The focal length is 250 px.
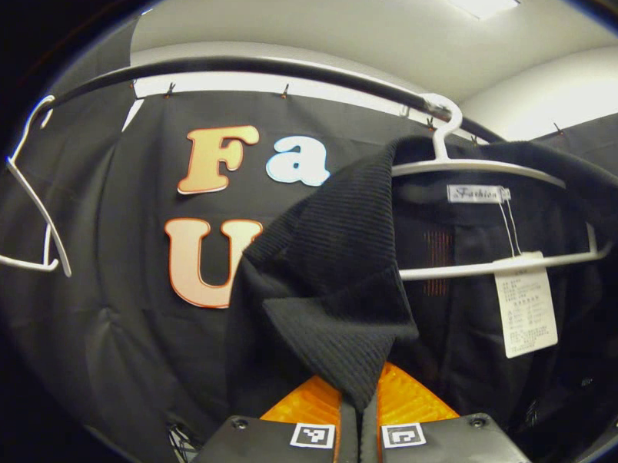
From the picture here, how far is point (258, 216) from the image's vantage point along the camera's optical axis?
76.5 cm

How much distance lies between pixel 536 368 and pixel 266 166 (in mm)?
916

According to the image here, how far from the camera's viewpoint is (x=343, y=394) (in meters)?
0.08

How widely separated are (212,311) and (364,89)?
69.0 cm

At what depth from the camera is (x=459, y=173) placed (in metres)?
0.18

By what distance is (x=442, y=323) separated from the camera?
161 mm

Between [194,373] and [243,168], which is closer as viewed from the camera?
[194,373]

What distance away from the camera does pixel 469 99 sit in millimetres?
2121

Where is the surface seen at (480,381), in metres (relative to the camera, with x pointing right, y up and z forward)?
(0.134, -0.141, 0.128)

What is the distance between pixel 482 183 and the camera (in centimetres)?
16.9

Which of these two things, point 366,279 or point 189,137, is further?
point 189,137

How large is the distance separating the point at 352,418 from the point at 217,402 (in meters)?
0.80

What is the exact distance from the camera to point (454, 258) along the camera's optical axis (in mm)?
169

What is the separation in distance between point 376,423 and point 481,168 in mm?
218

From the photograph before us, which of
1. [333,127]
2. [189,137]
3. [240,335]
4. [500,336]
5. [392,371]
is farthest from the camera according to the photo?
[333,127]

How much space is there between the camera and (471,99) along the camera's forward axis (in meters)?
2.08

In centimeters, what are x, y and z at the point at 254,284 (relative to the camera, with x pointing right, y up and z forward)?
(-4.6, -4.8, 19.4)

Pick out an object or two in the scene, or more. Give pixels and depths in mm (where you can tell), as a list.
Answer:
- black rail (253,65)
- black knit garment (330,272): 157 mm
- empty white hanger (34,196)
- paper tag (526,311): 129 mm
